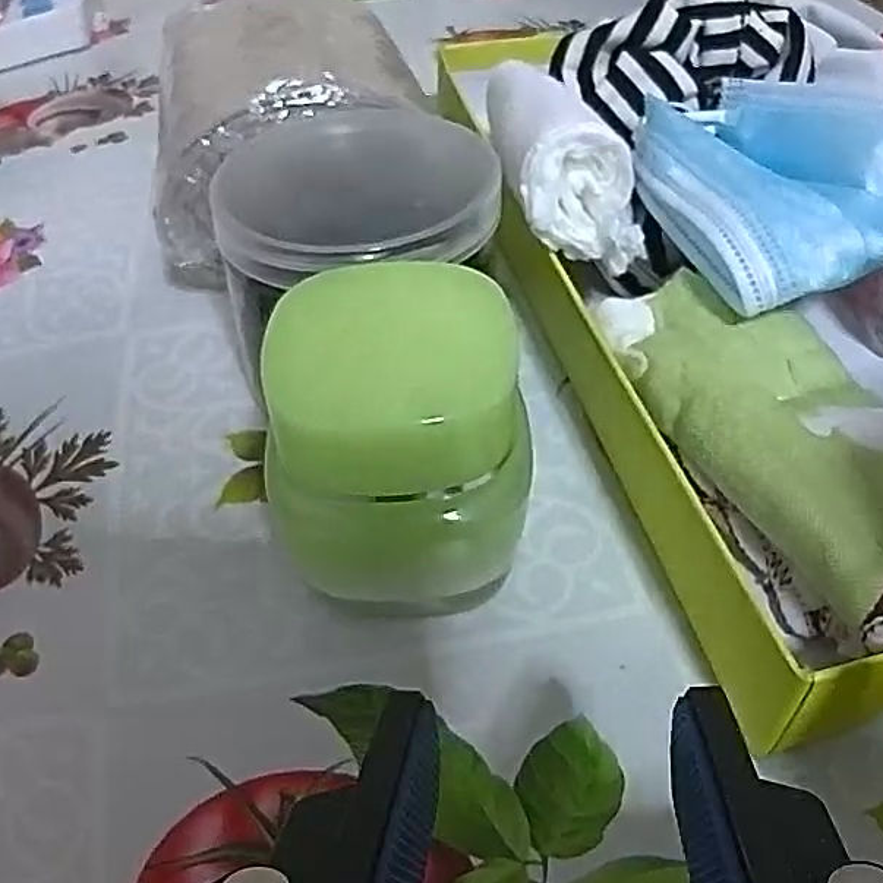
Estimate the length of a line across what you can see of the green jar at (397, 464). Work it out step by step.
Actual size: about 7.0 cm
Edge pixels: (387, 261), (405, 609)
Apparent size = sqrt((405 - 387)^2 + (609 - 261)^2) = 348 px
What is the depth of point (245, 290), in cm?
20.1
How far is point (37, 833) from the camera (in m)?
0.151
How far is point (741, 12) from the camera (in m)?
0.248
